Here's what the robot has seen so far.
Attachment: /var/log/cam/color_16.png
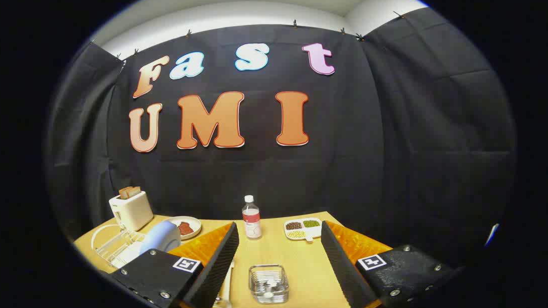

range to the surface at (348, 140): 804 mm
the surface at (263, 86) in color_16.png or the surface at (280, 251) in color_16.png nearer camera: The surface at (280, 251) in color_16.png
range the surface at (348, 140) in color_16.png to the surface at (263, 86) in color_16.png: 544 mm
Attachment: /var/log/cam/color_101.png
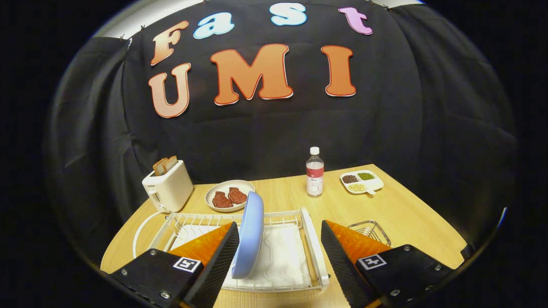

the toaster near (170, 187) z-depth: 492 mm
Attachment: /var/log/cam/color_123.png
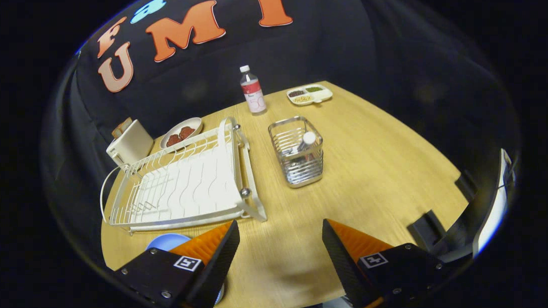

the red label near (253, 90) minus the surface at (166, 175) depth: 76 mm
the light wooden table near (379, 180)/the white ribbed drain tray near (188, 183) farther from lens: The white ribbed drain tray
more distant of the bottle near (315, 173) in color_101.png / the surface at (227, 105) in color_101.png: The surface at (227, 105) in color_101.png
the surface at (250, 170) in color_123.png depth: 338 mm
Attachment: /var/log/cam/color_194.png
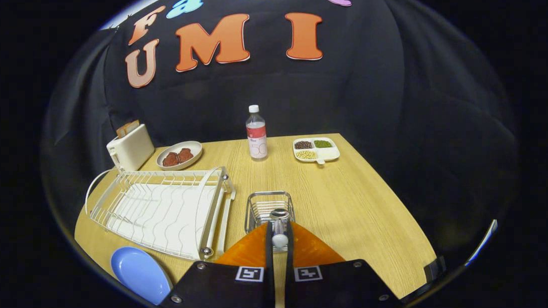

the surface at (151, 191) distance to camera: 393 mm
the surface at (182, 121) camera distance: 739 mm
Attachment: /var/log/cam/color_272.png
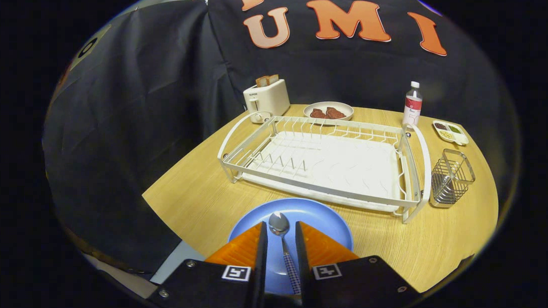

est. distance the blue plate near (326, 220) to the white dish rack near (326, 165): 165 mm
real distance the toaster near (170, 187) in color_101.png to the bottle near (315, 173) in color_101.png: 512 mm
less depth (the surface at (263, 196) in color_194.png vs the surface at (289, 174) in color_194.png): The surface at (263, 196) in color_194.png
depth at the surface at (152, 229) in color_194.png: 266 mm
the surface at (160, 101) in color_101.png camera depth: 676 mm
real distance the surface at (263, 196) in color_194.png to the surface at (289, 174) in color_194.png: 118 mm
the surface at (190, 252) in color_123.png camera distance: 79 mm
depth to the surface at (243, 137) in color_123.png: 391 mm
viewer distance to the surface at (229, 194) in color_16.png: 774 mm
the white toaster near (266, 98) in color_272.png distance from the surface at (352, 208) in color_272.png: 498 mm
